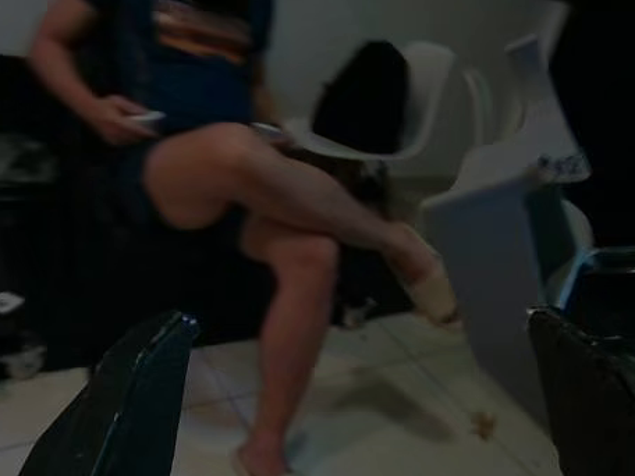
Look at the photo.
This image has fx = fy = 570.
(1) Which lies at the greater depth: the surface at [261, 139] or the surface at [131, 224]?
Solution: surface at [131, 224]
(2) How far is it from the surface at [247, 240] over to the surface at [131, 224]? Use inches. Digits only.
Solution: 9.0
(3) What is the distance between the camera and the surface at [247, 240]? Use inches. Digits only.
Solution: 38.4
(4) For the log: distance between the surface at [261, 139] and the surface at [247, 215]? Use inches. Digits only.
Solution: 5.9
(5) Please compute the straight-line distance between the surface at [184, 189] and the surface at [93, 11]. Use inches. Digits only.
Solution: 17.3
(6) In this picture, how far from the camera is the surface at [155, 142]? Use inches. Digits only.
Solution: 38.1
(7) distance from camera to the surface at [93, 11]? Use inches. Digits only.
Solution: 42.2
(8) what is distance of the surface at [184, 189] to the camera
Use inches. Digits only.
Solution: 35.7
